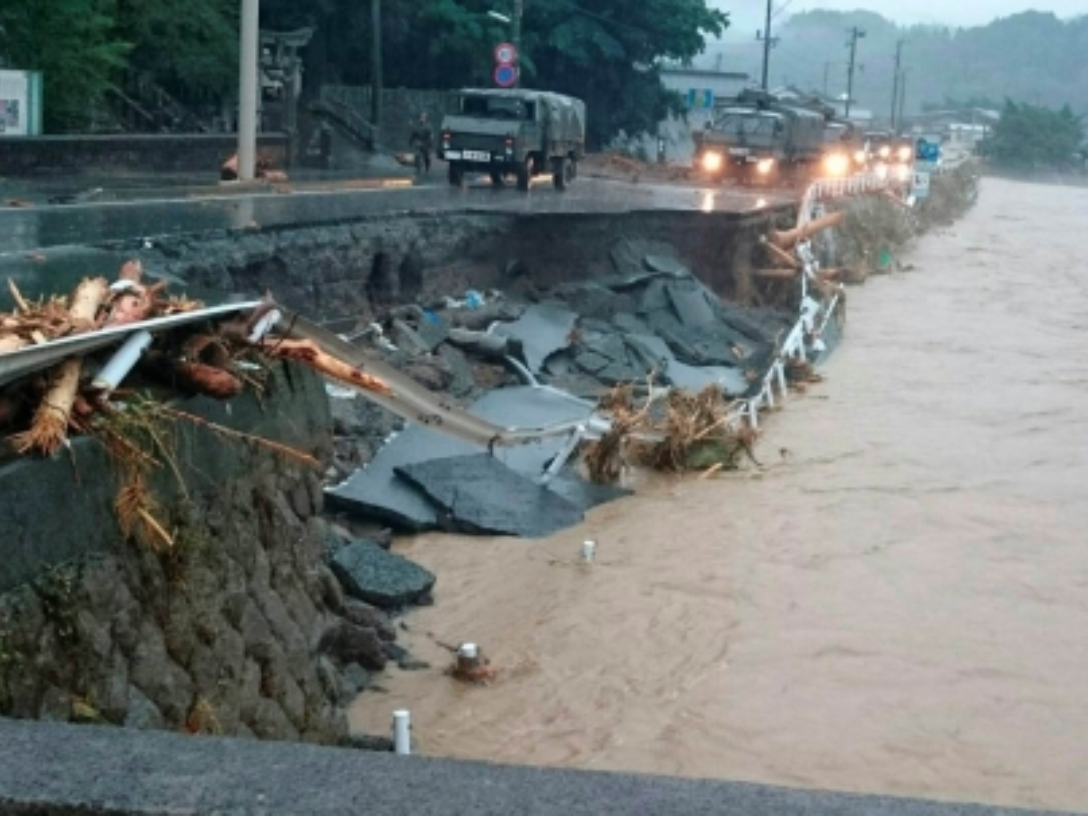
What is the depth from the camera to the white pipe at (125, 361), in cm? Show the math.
Edges: (147, 330), (98, 391)
Physical size across the line of sight ~ 29.2 cm
Apparent size = sqrt((147 - 98)**2 + (391 - 330)**2) = 78 px
Focal length ~ 1510 px
Depth = focal length * physical size / apparent size = 1510 * 29.2 / 78 = 565.3 cm
